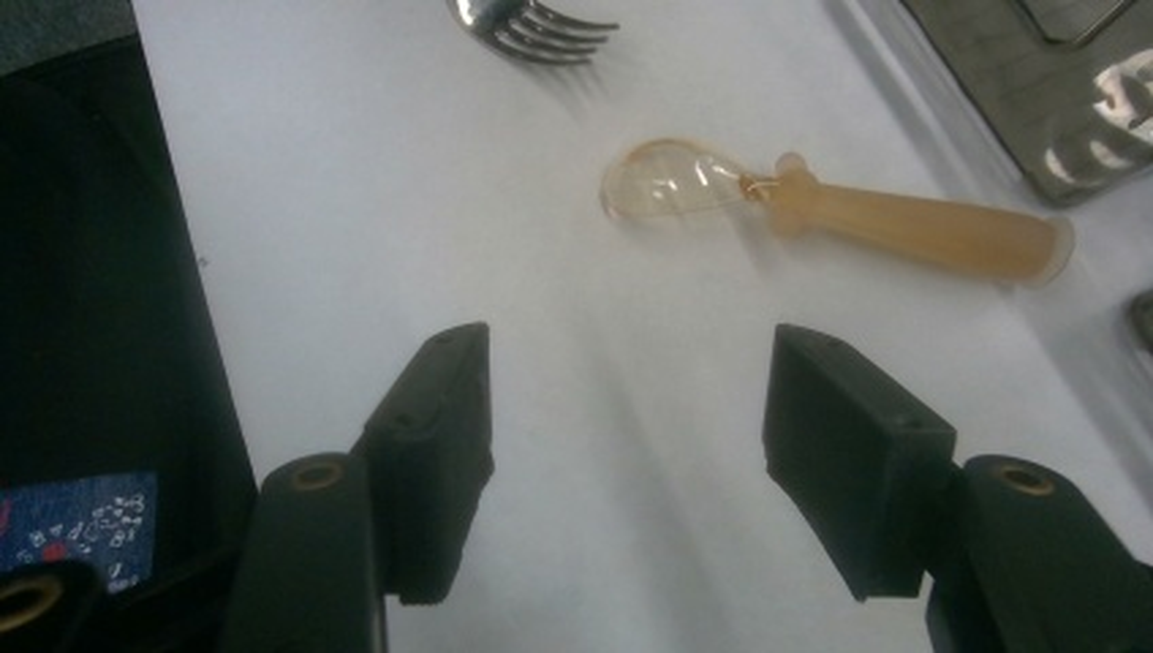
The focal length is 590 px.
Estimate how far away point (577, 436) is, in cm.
16.3
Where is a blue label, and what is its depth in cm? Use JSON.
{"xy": [77, 521], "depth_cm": 17.3}
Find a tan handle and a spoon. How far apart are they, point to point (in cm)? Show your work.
Tan handle: at (993, 243), depth ≈ 16.1 cm
Spoon: at (670, 180), depth ≈ 18.1 cm
Difference across the image ≈ 8.9 cm
Depth difference = 18.1 - 16.1 = 2.0 cm
Distance = √(difference across the image² + depth difference²) = √(8.9² + 2.0²) = 9.1 cm
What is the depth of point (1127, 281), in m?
0.172
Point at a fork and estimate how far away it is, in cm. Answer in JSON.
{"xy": [526, 31], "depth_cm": 19.5}
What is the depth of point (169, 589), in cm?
6.2
